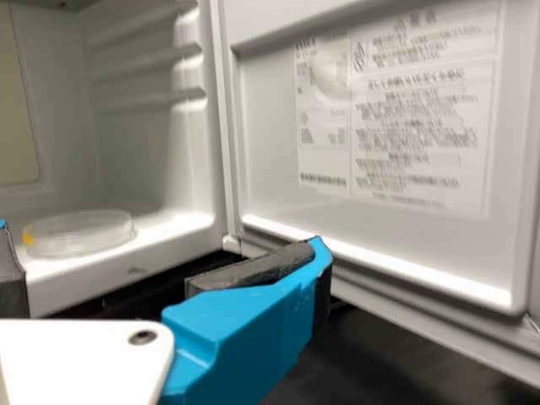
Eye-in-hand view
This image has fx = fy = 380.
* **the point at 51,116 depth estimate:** 22 in
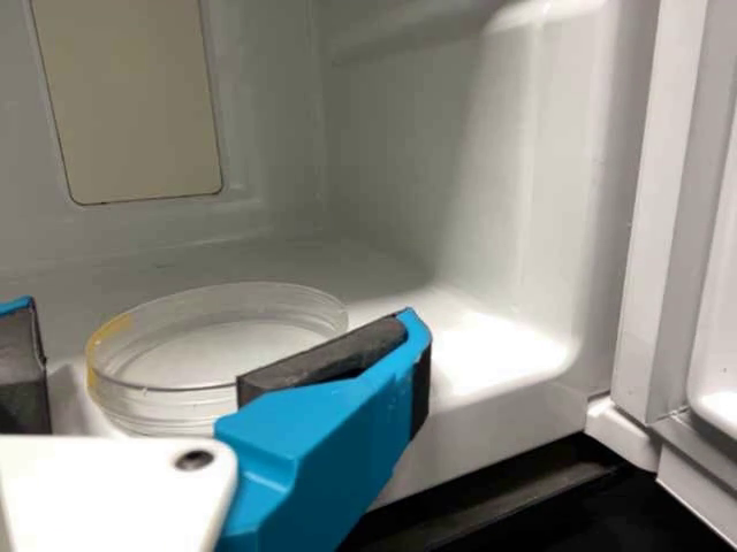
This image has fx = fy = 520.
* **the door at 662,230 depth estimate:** 6 in
